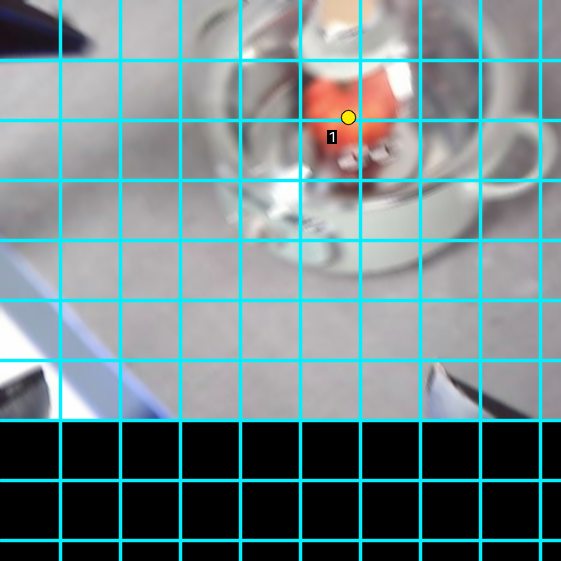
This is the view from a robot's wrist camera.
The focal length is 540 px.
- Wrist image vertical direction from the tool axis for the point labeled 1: Up.
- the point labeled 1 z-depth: 440 millimetres.
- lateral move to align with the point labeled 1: Right: 89 millimetres.
